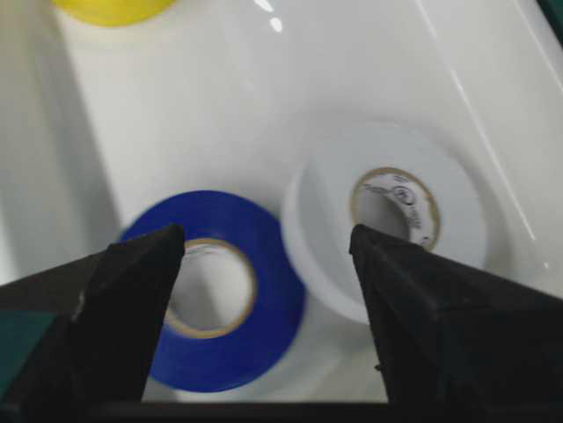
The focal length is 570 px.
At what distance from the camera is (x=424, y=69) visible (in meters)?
0.255

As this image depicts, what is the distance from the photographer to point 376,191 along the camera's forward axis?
0.783 ft

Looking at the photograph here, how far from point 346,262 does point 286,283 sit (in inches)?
0.92

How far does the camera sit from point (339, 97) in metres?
0.252

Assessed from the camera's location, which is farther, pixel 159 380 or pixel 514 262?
pixel 514 262

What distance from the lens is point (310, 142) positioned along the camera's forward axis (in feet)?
0.808

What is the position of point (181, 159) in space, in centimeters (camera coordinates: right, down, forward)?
(-4.1, -2.6, 24.4)

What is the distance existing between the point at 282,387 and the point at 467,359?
0.147m

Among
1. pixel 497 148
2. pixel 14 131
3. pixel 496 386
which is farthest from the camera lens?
pixel 497 148

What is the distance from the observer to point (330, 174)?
224mm

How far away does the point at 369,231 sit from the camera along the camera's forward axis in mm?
142

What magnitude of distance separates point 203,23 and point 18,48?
0.082 meters

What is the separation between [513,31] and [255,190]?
0.414 ft

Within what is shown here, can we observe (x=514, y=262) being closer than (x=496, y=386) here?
No

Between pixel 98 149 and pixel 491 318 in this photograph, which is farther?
pixel 98 149

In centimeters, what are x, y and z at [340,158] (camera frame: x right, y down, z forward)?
(2.5, -2.4, 22.6)

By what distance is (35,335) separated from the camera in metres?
0.081

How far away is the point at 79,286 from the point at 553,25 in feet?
0.782

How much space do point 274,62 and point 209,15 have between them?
0.124ft

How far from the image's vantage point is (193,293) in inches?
8.80

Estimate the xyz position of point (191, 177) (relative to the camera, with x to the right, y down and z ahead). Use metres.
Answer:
(-0.037, -0.018, 0.242)

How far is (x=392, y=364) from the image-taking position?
0.122m

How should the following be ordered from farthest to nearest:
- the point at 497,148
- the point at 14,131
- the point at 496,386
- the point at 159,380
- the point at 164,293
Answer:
the point at 497,148 → the point at 14,131 → the point at 159,380 → the point at 164,293 → the point at 496,386
